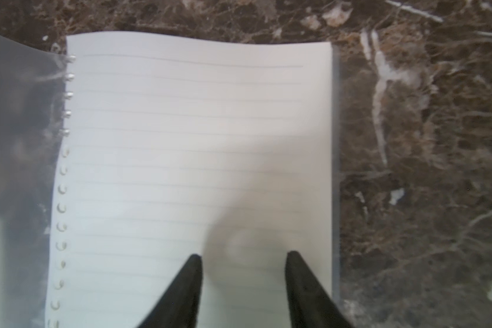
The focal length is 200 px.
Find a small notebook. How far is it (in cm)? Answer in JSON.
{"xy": [195, 161], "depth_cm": 10.5}
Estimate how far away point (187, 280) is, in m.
0.075
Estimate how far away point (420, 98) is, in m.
0.103
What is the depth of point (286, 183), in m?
0.101
